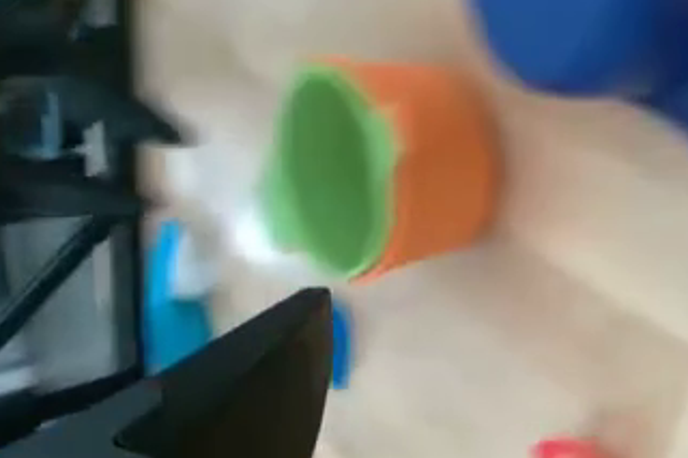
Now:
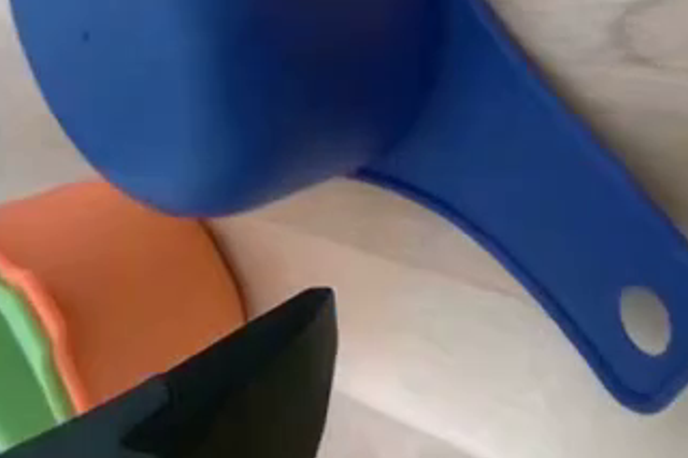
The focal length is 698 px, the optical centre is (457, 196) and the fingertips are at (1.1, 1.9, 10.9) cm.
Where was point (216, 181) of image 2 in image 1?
[580, 78]
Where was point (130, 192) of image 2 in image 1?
[517, 70]
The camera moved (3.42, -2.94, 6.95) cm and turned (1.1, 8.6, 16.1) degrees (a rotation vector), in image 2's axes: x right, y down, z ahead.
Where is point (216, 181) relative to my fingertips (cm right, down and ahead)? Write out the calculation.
Same point in image 1: (580, 78)
Lens distortion: small
Corrected for the turn = (580, 78) rotated by (-1.1, -8.6, -16.1) degrees = (440, 78)
Shift in x = 440 - 216 = 224 px
Pixels from centre = 440 - 457 = -17 px
Depth = (focal length * move right - pixels from centre * move ahead) / shift = (698 * 3.42 - (-17) * 6.95) / 224 = (2387.16 - (-118.15)) / 224 = 2505.31 / 224 = 11.2 cm
Right of the camera = (x - centre x) * depth / focal length = (216 - 457) * 11.2 / 698 = -3.9 cm
Down from the camera = (y - centre y) * depth / focal length = (181 - 196) * 11.2 / 698 = -0.2 cm
From the fingertips = (right, down, depth) - fingertips = (-3.9, -0.2, 11.2) - (1.1, 1.9, 10.9) = (-5.0, -2.1, 0.3) cm
Between the fingers? no
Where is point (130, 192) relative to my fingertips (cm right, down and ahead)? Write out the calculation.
Same point in image 1: (517, 70)
Lens distortion: small
Corrected for the turn = (517, 70) rotated by (-1.1, -8.6, -16.1) degrees = (378, 86)
Shift in x = 378 - 130 = 248 px
Pixels from centre = 378 - 457 = -79 px
Depth = (focal length * move right - pixels from centre * move ahead) / shift = (698 * 3.42 - (-79) * 6.95) / 248 = (2387.16 - (-549.05)) / 248 = 2936.21 / 248 = 11.8 cm
Right of the camera = (x - centre x) * depth / focal length = (130 - 457) * 11.8 / 698 = -5.5 cm
Down from the camera = (y - centre y) * depth / focal length = (192 - 196) * 11.8 / 698 = -0.1 cm
From the fingertips = (right, down, depth) - fingertips = (-5.5, -0.1, 11.8) - (1.1, 1.9, 10.9) = (-6.6, -2.0, 0.9) cm
Between the fingers? no
